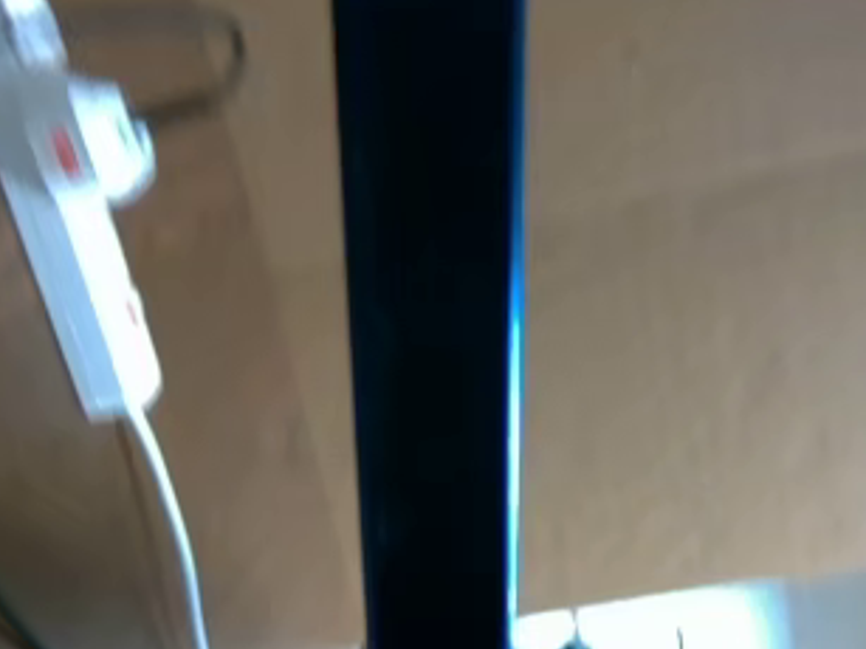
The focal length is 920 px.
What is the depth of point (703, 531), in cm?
94.5
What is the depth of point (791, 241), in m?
0.841
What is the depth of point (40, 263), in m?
0.428
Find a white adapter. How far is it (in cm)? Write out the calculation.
Position in the image: (71, 153)
Opposite edges: (7, 198), (150, 145)
Span in pixels = √((150 − 7)² + (198 − 145)²) = 153 px
Physical span ≈ 6.9 cm
Depth = focal length × physical span ÷ span in pixels = 920 × 6.9 ÷ 153 = 41.5 cm
